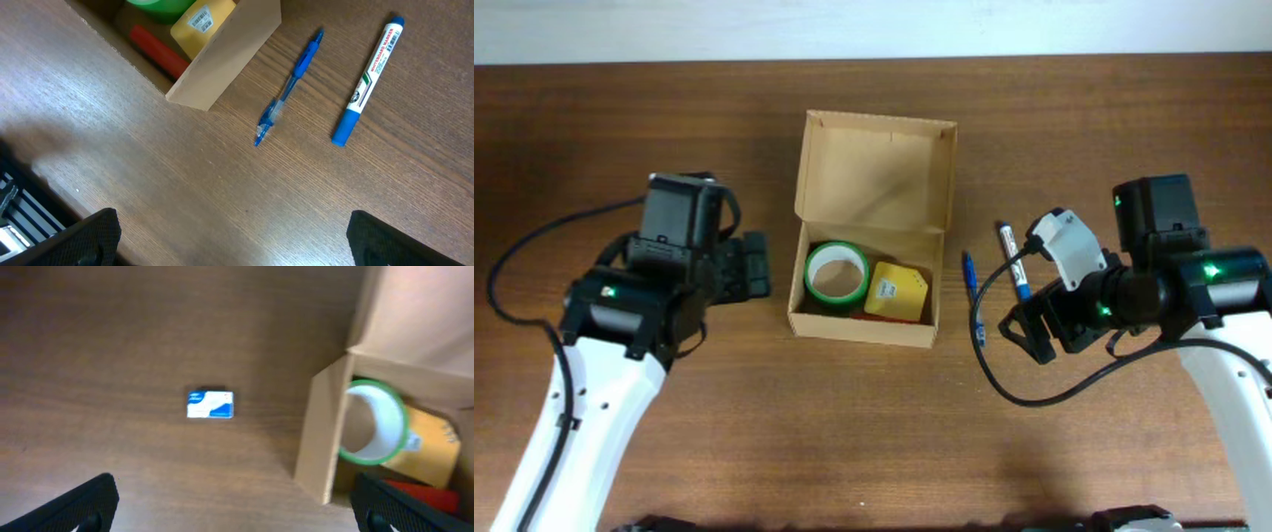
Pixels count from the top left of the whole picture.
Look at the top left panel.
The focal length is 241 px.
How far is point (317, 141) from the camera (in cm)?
26.5
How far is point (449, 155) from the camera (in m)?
0.237
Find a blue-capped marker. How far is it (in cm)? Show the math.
Position in the image: (368, 81)
Opposite edges: (338, 145), (399, 16)
Apparent span = sqrt((399 - 338)^2 + (145 - 16)^2) = 143 px
Physical span: about 14.1 cm
Distance = focal length * physical span / apparent span = 241 * 14.1 / 143 = 23.8 cm
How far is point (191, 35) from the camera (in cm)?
28.1
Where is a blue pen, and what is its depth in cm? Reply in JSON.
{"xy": [289, 89], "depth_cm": 26.7}
